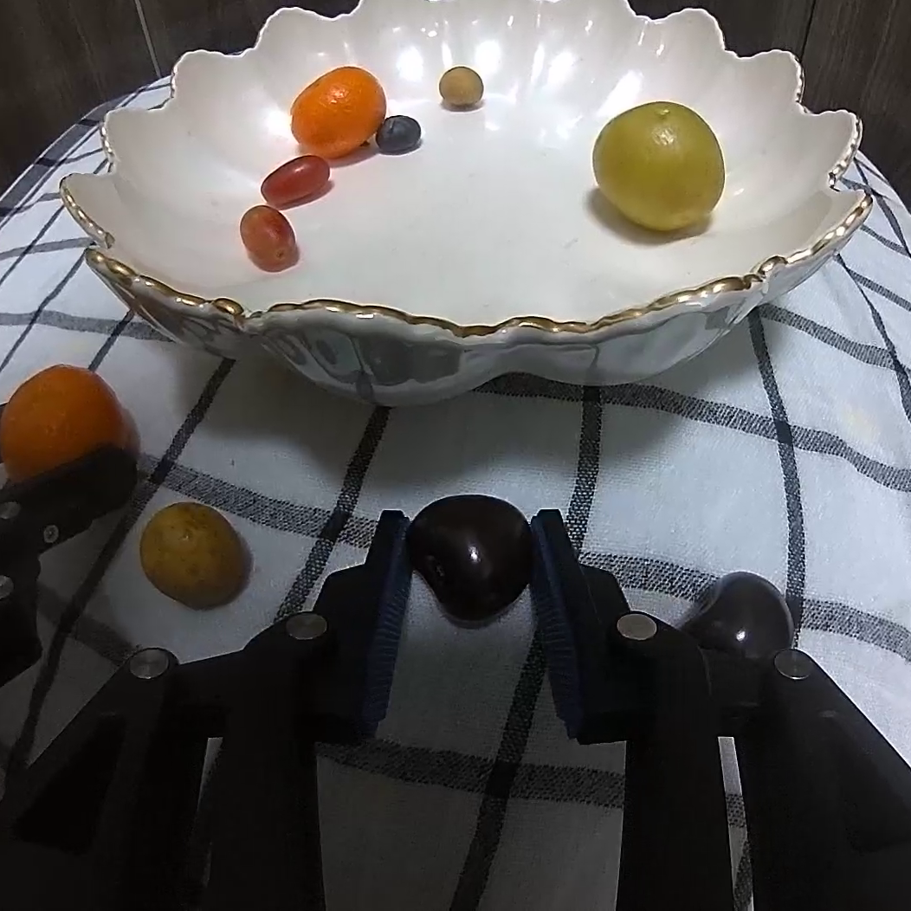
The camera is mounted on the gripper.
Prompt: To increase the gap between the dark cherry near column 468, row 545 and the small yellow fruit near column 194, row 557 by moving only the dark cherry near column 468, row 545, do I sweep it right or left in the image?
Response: right

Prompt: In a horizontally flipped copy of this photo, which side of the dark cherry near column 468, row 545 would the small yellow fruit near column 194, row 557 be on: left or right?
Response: right

